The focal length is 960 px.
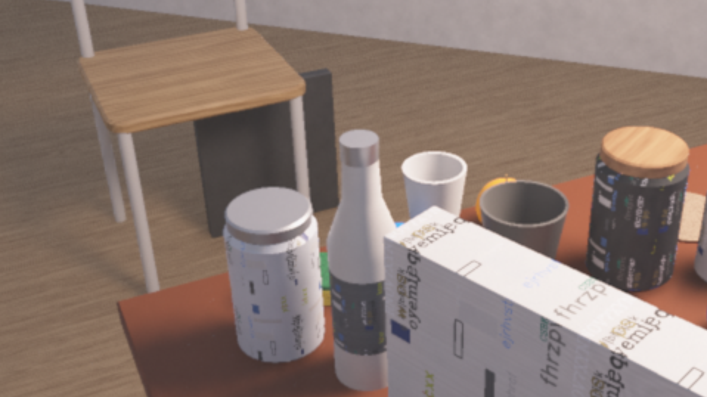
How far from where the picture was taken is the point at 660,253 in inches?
35.83

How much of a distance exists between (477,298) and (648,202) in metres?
0.31

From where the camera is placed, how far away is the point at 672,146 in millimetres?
891

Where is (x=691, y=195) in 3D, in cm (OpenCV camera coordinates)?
(38.6, -0.3, 108.1)

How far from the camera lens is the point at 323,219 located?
2524 millimetres

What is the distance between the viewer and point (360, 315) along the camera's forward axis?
2.603ft

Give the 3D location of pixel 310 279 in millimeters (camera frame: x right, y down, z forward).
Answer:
(-37, 71, 841)

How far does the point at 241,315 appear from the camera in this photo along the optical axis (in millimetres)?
855

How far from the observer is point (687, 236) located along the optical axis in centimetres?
101.0

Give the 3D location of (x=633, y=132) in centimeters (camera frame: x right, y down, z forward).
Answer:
(27.1, -6.4, 91.9)

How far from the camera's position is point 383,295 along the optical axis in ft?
2.58

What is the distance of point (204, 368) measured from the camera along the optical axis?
34.36 inches

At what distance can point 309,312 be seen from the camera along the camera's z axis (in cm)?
85.4
